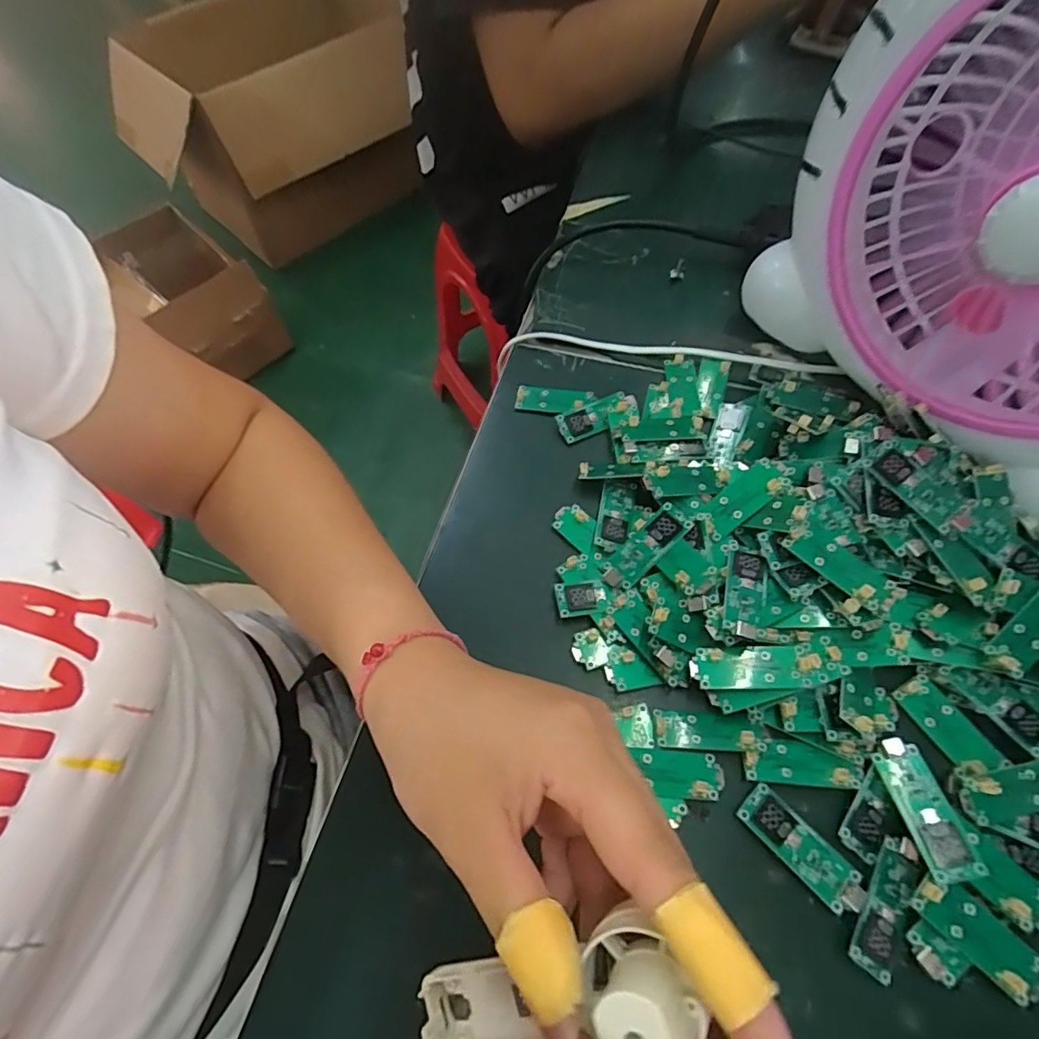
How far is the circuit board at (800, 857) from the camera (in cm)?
22.4
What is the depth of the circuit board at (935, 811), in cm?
22.2
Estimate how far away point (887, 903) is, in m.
0.211
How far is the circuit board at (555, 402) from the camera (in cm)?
34.6
